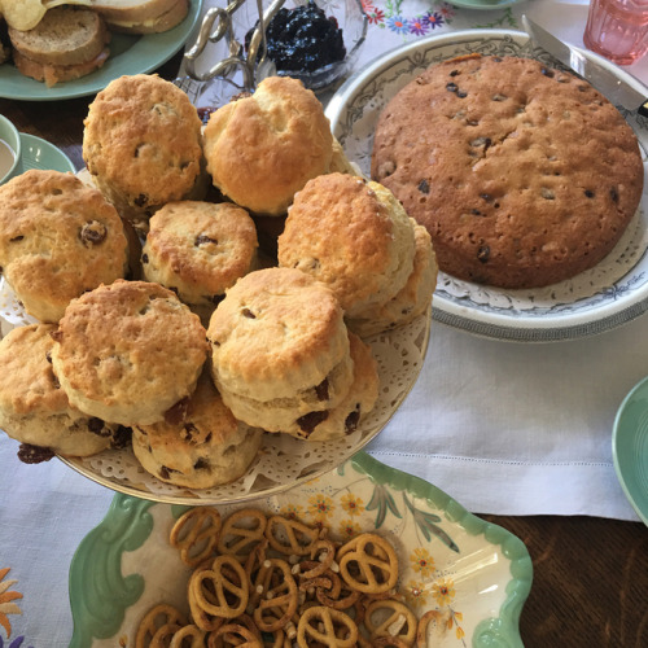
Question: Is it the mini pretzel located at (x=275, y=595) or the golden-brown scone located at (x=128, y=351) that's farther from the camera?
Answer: the mini pretzel

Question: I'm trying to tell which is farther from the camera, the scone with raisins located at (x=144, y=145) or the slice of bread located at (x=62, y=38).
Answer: the slice of bread

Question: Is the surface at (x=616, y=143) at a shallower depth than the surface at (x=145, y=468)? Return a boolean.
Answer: false

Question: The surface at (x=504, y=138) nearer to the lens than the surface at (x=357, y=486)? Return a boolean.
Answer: false

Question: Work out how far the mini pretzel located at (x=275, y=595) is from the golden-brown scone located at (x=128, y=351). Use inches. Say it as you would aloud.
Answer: eight inches

